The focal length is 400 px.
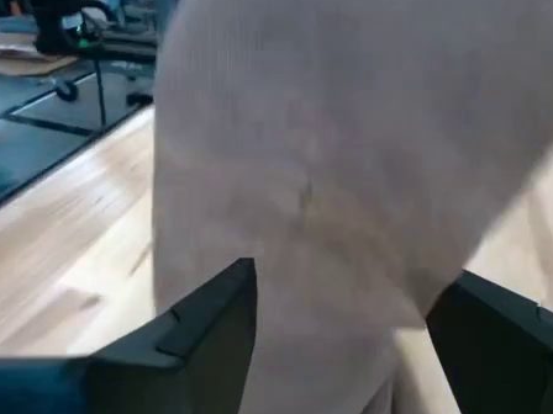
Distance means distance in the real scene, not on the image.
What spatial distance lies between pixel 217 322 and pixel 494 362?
0.050 m

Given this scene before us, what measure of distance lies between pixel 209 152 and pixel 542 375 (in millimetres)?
85

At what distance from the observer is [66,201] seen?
0.335 m

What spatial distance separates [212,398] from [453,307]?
5.3cm

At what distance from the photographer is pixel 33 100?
2356 mm

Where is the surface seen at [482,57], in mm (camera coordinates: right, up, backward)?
(36, 26, -68)

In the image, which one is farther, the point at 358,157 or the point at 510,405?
the point at 358,157

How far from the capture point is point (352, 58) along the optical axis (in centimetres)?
8.0

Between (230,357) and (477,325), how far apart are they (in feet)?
0.159

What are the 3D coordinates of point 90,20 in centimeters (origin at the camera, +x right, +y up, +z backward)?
(-29.1, 29.4, -64.4)

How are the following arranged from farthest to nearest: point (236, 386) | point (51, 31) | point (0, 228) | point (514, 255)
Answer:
point (51, 31) > point (0, 228) > point (514, 255) > point (236, 386)

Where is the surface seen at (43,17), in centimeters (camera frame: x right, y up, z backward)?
(-34.4, 28.0, -61.1)

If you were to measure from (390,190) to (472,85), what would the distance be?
0.027m

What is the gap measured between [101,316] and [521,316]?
23.4 cm

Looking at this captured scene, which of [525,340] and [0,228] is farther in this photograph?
[0,228]

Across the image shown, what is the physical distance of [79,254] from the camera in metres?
0.287

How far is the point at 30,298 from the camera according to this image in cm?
25.6

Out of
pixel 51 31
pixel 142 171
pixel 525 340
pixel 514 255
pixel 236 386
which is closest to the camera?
pixel 525 340

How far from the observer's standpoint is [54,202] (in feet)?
1.096

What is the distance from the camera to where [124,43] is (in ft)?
2.064

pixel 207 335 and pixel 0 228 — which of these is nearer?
pixel 207 335

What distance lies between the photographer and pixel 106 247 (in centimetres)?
29.2

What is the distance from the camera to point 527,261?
267mm
